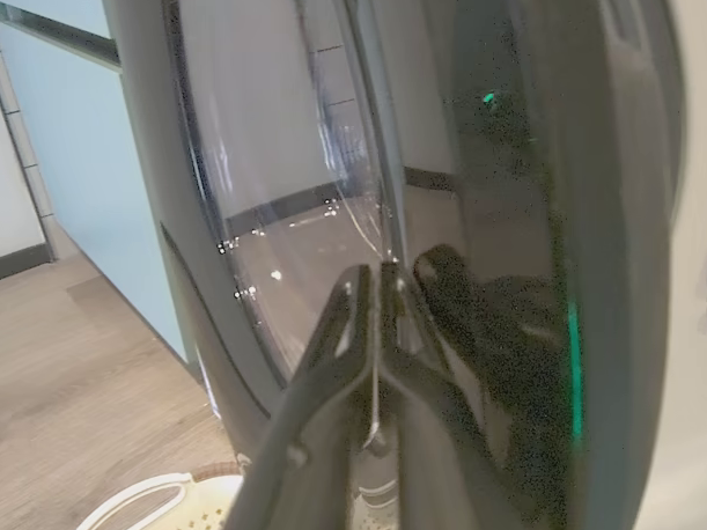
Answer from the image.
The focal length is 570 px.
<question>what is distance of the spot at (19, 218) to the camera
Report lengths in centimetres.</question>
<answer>113.8</answer>
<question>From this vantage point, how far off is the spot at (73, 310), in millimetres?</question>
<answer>1044</answer>
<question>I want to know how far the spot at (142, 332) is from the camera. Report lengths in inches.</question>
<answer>38.5</answer>
